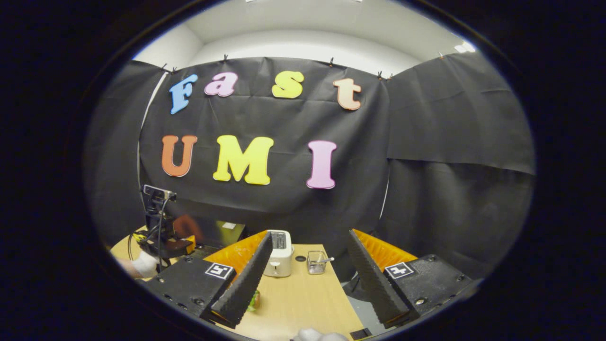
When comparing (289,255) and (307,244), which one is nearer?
(289,255)

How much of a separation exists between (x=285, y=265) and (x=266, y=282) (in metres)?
0.124

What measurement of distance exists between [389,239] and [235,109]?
52.48 inches

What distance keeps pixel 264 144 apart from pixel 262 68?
25.68 inches

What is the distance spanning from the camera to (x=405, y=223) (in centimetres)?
67.7

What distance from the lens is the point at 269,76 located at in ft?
2.686

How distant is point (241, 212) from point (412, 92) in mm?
1387

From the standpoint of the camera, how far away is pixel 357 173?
90.3 cm

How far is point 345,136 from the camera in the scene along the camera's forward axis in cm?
87.7

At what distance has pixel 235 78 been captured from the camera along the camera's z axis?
0.780 meters

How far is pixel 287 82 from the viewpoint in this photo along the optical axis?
2.763 feet

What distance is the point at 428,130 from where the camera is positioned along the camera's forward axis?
583 millimetres

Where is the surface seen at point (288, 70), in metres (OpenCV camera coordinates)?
(-0.114, -0.820, 0.837)

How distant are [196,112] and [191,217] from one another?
2.481 ft

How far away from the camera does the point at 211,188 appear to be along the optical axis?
785 millimetres

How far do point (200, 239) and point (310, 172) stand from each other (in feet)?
2.202

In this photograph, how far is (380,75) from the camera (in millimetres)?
936

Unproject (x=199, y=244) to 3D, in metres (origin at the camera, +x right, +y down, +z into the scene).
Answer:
(-0.356, 0.271, 0.369)

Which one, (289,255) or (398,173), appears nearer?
(289,255)

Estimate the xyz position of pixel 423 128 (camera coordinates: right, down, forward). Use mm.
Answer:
(662, -288, 620)
